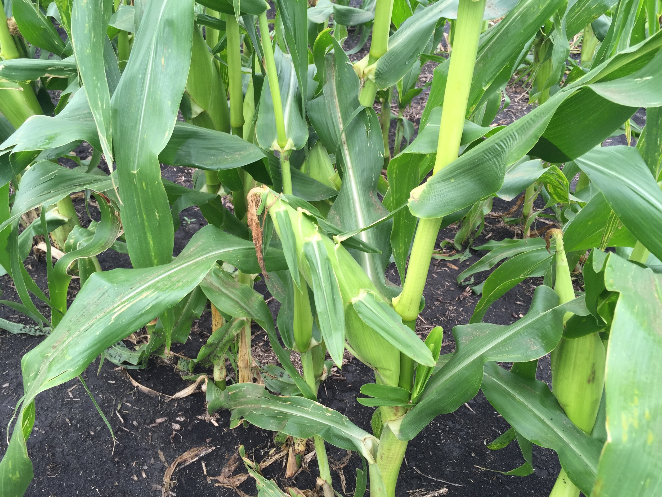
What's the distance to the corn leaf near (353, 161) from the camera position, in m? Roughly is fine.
about 0.74 m
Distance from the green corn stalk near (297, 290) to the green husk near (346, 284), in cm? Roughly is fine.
about 14 cm
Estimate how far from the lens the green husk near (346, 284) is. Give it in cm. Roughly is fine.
about 55 cm
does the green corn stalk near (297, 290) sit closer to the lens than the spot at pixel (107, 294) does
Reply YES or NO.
NO
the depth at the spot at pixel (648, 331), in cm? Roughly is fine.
about 39 cm
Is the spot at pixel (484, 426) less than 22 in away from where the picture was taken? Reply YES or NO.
NO
